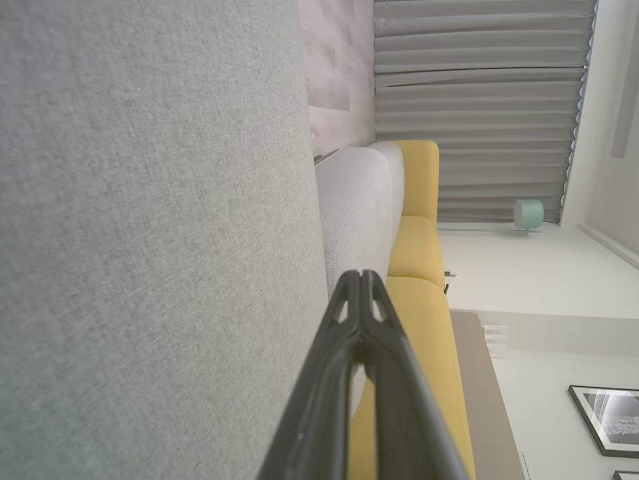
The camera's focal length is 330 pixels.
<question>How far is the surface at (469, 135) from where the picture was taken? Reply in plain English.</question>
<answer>Along the camera's viewing axis, the surface at (469, 135) is 3.25 m out.</answer>
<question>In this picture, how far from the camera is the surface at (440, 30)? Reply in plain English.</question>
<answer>Seen from the camera, the surface at (440, 30) lies at a depth of 3.03 m.</answer>
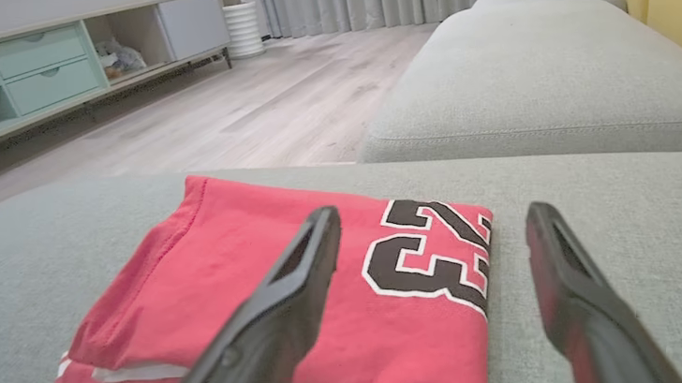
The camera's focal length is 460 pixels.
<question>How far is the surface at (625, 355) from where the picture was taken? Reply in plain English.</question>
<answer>Along the camera's viewing axis, the surface at (625, 355) is 0.06 m out.</answer>
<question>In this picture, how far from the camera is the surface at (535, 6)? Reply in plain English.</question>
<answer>Seen from the camera, the surface at (535, 6) lies at a depth of 1.19 m.</answer>
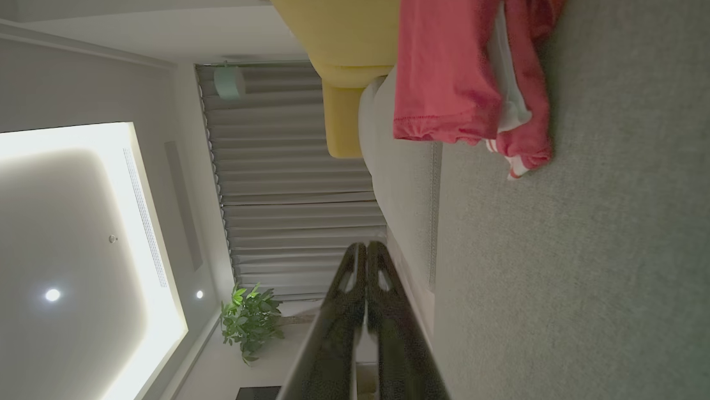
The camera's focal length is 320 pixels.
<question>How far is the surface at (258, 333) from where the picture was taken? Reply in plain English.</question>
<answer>Along the camera's viewing axis, the surface at (258, 333) is 3.32 m out.</answer>
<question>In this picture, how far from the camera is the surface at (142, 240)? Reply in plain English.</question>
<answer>Seen from the camera, the surface at (142, 240) lies at a depth of 2.77 m.</answer>
